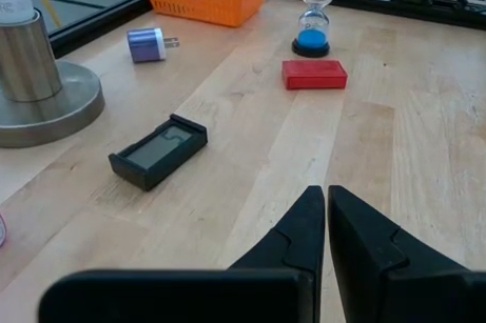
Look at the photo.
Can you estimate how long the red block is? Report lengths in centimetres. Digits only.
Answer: 6.5
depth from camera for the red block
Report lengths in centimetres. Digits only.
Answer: 33.9
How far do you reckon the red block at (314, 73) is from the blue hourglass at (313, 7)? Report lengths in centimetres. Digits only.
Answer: 9.3
